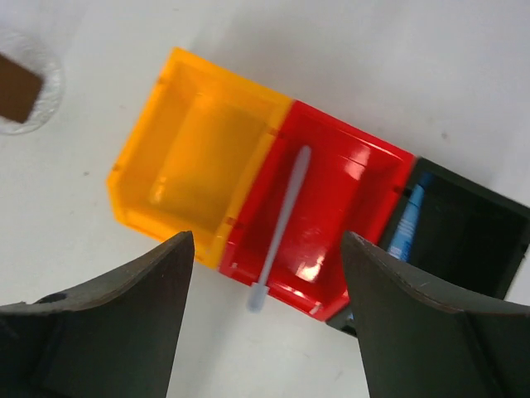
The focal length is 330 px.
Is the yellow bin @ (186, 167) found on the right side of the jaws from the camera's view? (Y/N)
N
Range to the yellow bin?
36.6 cm
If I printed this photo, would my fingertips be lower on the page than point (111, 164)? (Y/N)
Y
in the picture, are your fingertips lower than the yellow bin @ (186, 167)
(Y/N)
Y
